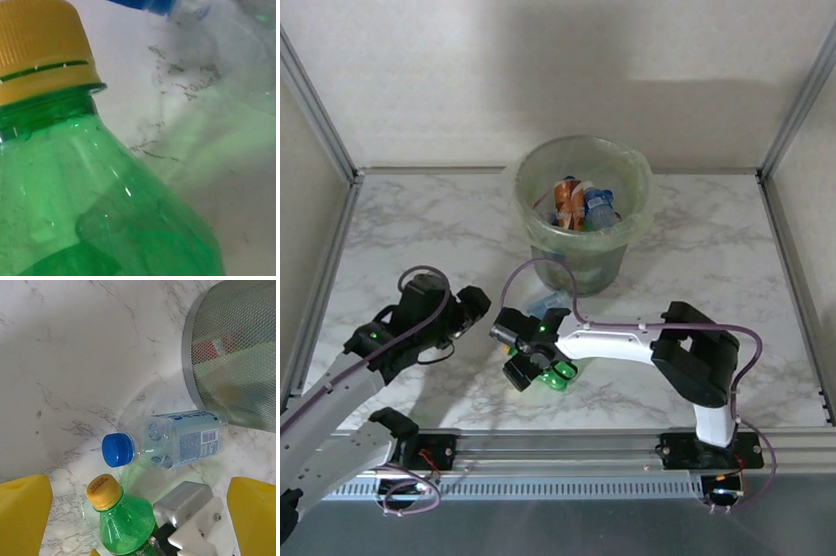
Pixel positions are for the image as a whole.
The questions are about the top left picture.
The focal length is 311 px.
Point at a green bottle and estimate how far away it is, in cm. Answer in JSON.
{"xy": [83, 252], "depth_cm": 5.2}
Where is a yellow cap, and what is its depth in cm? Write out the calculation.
Location: (17, 52)
Edges: (2, 0), (27, 97)
Size in the image = √((27 - 2)² + (97 - 0)²) = 100 px
True size ≈ 1.7 cm
Depth = focal length × true size / size in the image = 311 × 1.7 / 100 = 5.3 cm
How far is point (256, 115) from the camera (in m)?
0.10
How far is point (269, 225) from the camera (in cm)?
10.5
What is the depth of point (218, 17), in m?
0.09
